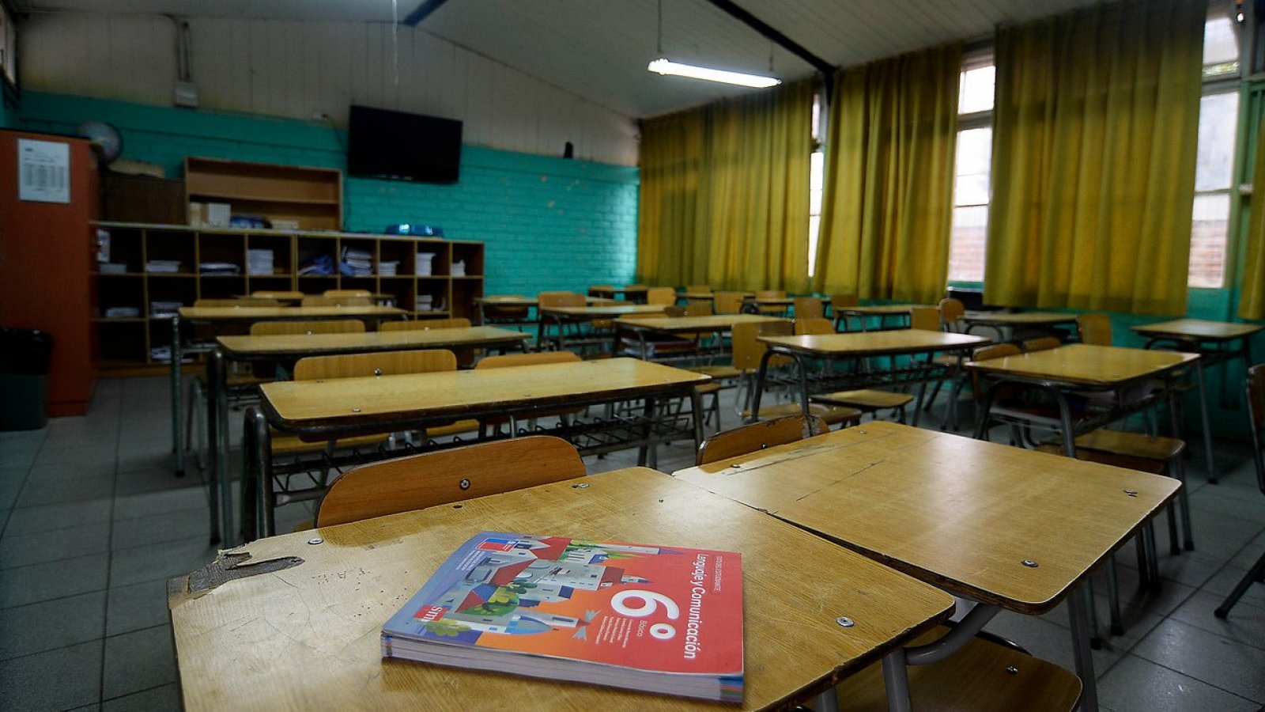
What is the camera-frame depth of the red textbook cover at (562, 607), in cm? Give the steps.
Opposite edges: (383, 625), (744, 666)
Physical size across the view: about 35.1 cm
Apparent size = sqrt((744 - 383)^2 + (666 - 625)^2) = 363 px
Focal length: about 690 px
Depth = focal length * physical size / apparent size = 690 * 35.1 / 363 = 66.7 cm
